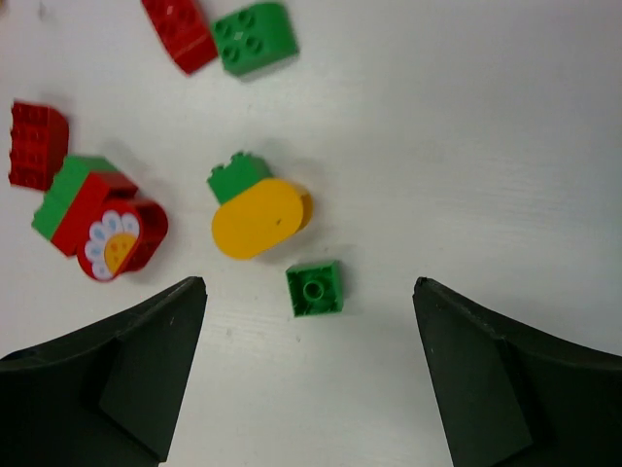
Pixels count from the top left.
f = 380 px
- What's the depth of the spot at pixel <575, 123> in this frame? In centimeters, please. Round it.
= 22
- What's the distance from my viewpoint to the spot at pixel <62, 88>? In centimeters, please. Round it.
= 29
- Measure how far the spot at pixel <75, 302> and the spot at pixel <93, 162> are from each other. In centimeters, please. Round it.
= 12
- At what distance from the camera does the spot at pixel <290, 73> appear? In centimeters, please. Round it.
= 25
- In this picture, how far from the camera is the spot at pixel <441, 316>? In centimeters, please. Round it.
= 12
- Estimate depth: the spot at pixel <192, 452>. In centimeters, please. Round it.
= 30
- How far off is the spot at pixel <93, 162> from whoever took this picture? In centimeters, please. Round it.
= 27
